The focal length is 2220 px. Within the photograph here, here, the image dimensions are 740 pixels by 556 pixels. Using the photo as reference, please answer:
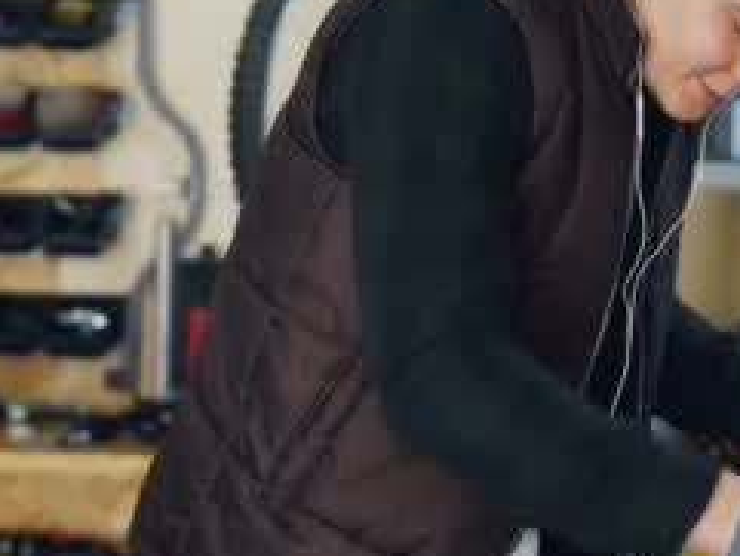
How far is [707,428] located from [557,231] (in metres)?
0.43

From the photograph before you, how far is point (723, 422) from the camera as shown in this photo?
2.09 metres

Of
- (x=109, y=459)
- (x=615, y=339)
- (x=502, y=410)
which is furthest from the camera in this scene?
(x=109, y=459)

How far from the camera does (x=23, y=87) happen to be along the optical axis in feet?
12.6

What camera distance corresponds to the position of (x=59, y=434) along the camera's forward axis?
369 centimetres

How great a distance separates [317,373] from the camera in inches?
70.1

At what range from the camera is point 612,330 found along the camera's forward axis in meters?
1.89

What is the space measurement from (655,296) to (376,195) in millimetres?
417

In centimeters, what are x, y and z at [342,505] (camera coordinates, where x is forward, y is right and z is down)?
(181, -2, 18)

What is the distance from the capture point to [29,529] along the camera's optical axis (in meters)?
3.98

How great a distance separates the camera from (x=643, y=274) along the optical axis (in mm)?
1877

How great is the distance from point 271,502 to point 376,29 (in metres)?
0.42

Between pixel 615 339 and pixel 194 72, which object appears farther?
pixel 194 72

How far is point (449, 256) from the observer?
1.58m

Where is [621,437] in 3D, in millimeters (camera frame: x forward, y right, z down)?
(1586, 180, 114)

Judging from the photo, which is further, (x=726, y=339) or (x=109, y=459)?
(x=109, y=459)

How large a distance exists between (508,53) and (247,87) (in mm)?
2139

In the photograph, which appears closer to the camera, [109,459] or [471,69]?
[471,69]

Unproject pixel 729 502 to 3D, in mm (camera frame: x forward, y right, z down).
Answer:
(1595, 258, 161)

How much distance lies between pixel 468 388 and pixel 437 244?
10 cm

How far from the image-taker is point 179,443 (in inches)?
77.0

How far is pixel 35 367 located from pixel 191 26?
26.3 inches

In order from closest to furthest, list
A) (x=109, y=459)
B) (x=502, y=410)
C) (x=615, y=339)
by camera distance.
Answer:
(x=502, y=410) < (x=615, y=339) < (x=109, y=459)
